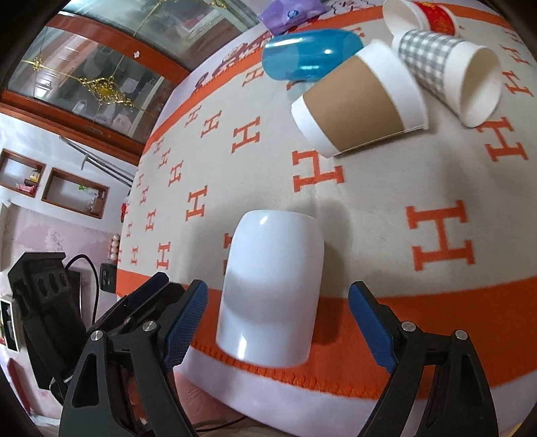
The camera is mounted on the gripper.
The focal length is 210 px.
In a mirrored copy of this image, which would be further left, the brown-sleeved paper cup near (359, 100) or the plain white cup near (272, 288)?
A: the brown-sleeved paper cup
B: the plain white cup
A
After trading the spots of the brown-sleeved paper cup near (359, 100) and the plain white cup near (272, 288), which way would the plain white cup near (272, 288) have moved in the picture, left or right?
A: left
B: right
B
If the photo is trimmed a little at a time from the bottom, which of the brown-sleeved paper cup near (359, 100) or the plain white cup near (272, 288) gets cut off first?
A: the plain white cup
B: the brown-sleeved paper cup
A
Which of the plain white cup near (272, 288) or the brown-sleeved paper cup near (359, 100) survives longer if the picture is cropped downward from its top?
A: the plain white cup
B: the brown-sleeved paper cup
A
